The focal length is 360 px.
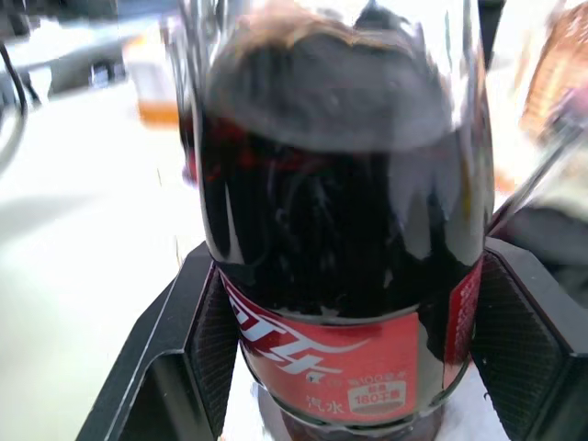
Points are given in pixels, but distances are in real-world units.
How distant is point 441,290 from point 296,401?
1.31 inches

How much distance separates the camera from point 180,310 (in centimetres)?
6.3

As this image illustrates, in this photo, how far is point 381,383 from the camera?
6.1cm

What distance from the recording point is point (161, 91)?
1.517ft

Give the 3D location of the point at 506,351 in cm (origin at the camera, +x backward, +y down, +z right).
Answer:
(-6.7, 2.4, 4.0)

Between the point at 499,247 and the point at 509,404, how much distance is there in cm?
2.9

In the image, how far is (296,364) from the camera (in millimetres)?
62

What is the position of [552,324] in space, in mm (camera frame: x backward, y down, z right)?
(-58, 17, 42)

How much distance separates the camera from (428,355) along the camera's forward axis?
61 mm

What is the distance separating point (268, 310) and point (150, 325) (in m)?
0.020

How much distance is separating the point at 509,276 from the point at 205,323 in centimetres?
5.6

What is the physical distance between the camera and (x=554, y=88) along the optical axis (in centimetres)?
34.3

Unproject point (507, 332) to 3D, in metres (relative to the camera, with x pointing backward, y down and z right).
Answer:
(-0.067, 0.021, 0.040)

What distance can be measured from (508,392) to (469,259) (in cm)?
2.9

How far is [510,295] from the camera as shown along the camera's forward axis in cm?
6.6

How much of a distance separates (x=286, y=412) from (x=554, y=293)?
5.4 cm

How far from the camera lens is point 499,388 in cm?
6.9

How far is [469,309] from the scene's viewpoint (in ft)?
0.210
